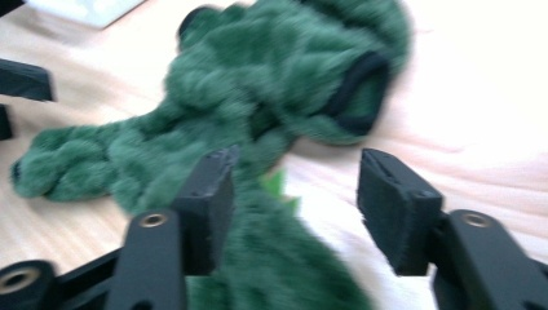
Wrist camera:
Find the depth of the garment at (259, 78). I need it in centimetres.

About 16.4 centimetres from the camera.

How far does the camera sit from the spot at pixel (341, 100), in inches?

Its depth is about 5.9 inches.

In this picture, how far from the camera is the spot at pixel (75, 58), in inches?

It's about 11.6 inches away.

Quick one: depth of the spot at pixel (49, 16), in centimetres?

Looks like 37.9 centimetres.

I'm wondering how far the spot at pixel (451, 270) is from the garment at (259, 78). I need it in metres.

Roughly 0.132 metres in a straight line.

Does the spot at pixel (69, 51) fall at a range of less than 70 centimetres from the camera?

yes

